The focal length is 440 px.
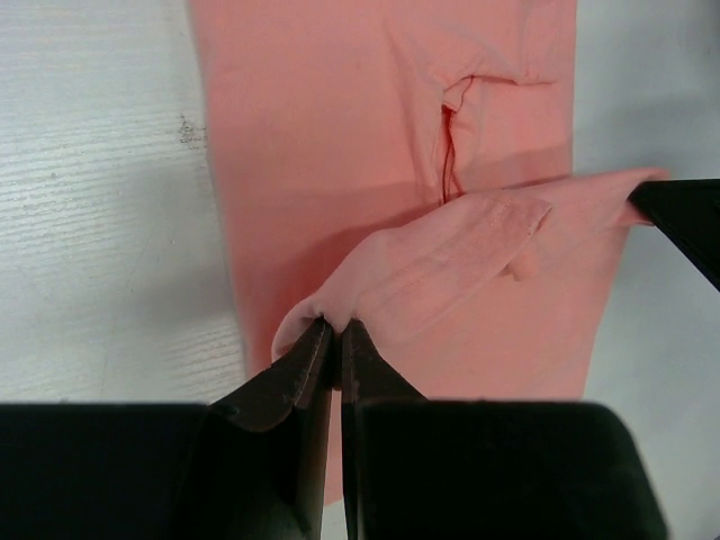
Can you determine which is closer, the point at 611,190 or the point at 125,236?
the point at 125,236

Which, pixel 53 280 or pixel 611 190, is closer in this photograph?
pixel 53 280

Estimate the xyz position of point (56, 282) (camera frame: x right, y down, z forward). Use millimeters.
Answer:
(-120, 2, 175)

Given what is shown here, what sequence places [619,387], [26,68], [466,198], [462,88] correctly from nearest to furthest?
[26,68]
[466,198]
[462,88]
[619,387]

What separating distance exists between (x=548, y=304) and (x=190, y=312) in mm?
208

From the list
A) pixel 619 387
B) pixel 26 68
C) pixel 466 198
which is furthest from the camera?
pixel 619 387

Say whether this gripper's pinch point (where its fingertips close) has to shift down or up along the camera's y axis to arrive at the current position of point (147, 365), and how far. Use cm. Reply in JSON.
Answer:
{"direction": "down", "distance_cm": 2.2}

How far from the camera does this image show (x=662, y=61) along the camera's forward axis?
11.65 inches

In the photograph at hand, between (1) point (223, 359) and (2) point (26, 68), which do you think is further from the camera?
(1) point (223, 359)

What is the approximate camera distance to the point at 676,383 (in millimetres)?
371

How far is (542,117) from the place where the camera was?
254 mm

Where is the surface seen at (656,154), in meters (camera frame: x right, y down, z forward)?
(0.215, -0.087, 0.310)

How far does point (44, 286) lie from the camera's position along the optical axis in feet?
0.57

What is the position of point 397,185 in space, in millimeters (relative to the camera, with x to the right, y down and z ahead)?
(22, -47, 223)

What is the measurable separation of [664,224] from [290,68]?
0.20 m

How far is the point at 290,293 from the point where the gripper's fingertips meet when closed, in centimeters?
6.7

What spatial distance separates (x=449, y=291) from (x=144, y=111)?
5.83 inches

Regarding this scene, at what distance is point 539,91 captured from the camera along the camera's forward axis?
250 mm

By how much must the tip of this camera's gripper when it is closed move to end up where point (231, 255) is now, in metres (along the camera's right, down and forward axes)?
(-0.051, -0.027, 0.051)

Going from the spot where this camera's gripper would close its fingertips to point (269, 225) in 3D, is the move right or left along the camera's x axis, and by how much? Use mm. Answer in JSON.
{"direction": "left", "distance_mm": 34}

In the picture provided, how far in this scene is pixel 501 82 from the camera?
0.780 ft

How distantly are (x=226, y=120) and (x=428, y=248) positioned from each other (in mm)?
102

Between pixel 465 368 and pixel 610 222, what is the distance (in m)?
0.11

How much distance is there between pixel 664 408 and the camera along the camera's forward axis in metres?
0.37

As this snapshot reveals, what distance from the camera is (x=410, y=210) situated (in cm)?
22.9

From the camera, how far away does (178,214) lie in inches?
7.45
